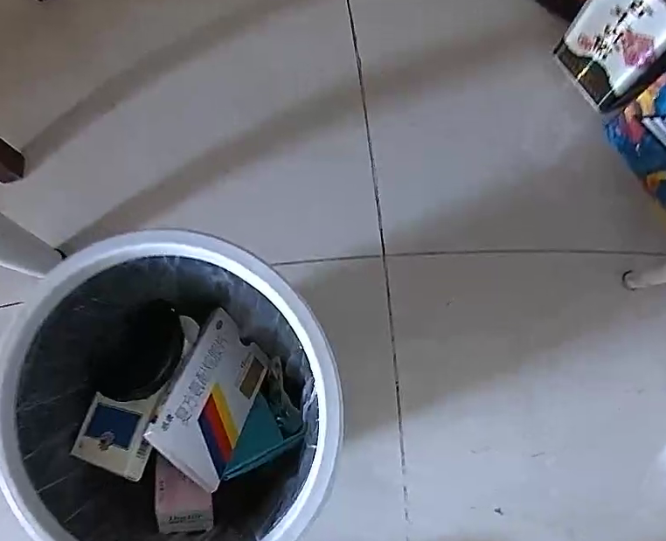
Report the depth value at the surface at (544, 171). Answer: It's 26.4 inches away.
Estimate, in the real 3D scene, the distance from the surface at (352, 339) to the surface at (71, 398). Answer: Around 12.5 inches, point to point.
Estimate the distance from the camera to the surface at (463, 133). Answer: The camera is 26.7 inches from the surface at (463, 133).
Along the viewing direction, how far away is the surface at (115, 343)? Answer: Looks like 17.2 inches.
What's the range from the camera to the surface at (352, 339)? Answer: Around 24.0 inches.
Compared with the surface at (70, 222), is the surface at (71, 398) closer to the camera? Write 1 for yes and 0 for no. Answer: 1
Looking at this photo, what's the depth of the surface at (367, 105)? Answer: I'd say 26.9 inches.
